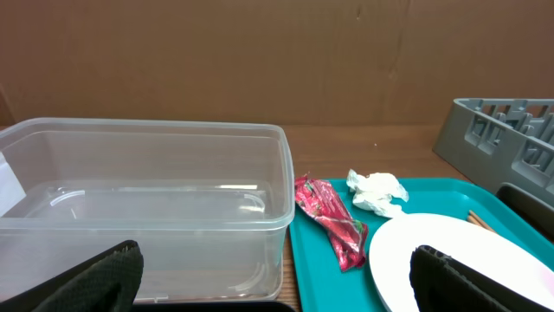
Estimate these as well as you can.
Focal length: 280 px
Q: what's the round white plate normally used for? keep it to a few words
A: serving or eating food
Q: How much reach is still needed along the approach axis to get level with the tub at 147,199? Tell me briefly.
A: Still 0.240 metres.
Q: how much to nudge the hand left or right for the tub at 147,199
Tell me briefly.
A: 0.174 metres left or so.
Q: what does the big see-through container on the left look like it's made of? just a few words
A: clear plastic
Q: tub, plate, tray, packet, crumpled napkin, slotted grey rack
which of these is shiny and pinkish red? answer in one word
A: packet
